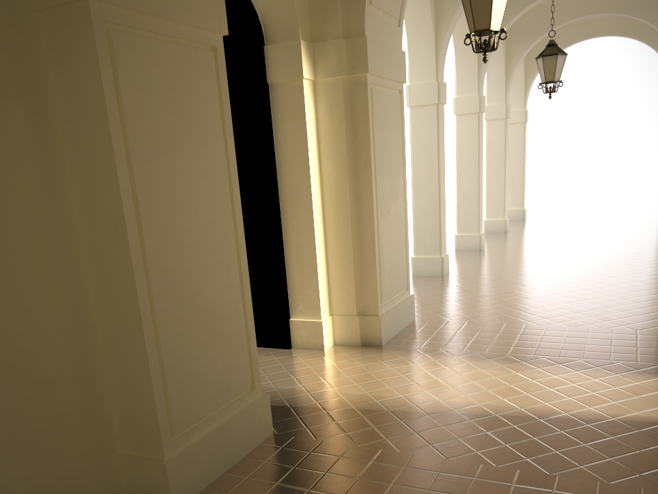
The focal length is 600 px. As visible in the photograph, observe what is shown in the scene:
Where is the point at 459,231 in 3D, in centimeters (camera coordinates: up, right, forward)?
(40, 362, 1689)

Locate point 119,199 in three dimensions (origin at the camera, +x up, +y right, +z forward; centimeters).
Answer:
(31, -142, 415)

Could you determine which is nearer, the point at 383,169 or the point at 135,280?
the point at 135,280

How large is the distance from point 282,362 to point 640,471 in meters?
4.64

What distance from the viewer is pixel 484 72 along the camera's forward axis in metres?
16.4

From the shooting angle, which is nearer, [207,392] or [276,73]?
[207,392]

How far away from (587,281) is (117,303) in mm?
9881

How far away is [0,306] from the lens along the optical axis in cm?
377

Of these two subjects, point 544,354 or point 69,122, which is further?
point 544,354

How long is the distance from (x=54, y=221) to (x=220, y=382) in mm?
1835

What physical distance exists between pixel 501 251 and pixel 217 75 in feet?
40.8

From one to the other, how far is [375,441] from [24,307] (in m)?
3.15

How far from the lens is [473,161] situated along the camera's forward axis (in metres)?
16.5

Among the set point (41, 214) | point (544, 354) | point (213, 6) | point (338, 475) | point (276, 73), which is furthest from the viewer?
point (276, 73)

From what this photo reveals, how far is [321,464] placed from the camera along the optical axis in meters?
4.98

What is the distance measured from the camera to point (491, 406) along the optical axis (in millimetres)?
5968

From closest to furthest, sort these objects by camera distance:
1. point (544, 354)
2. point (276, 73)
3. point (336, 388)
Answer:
1. point (336, 388)
2. point (544, 354)
3. point (276, 73)

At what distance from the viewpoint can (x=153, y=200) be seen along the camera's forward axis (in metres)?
4.41

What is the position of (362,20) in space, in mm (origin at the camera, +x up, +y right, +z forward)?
(2754, 411, 7923)

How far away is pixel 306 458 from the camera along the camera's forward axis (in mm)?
5126

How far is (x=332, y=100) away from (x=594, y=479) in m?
5.60

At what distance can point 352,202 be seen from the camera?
8309 mm

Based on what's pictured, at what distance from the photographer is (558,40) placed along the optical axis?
22322 millimetres
